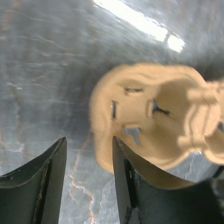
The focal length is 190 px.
Measured along the approach axis, the fingertips are short of the carrier at [157, 122] by 5.0 cm.
Compared with the jaws, the carrier at [157, 122] is off to the right.
